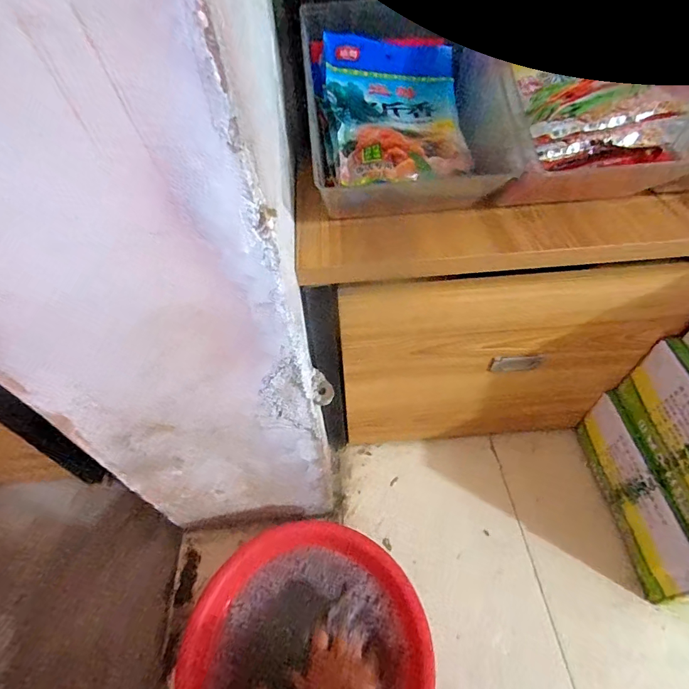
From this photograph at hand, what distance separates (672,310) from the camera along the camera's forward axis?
0.54 meters

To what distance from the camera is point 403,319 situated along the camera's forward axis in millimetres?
533

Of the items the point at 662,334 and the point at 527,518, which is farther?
the point at 527,518

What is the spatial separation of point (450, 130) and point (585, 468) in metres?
0.62

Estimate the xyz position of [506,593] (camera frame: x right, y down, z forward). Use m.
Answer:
(0.249, 0.382, 0.617)

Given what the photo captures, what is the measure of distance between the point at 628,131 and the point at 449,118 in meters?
0.18

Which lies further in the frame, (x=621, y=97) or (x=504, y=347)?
(x=504, y=347)

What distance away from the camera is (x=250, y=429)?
1.517 feet

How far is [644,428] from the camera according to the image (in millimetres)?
604

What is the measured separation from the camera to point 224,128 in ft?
0.70

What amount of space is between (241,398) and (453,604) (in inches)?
19.05

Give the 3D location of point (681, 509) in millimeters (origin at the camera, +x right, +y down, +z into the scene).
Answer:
(452, 222, 539)

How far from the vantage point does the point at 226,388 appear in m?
0.39

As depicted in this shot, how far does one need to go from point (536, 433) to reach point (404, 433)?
0.826ft

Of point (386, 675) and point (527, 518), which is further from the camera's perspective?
point (527, 518)

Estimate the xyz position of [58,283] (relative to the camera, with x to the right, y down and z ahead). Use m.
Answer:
(-0.237, -0.050, 0.333)

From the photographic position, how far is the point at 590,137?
41.1 cm

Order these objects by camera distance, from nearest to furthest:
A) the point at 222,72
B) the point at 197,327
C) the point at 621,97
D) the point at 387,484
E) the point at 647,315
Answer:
1. the point at 222,72
2. the point at 197,327
3. the point at 621,97
4. the point at 647,315
5. the point at 387,484

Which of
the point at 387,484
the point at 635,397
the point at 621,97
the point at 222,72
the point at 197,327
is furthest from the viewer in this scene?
the point at 387,484

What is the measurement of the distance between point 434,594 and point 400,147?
63.8 cm

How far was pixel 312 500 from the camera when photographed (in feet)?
2.13

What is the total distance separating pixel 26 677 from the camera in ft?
2.23

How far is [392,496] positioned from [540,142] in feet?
1.91
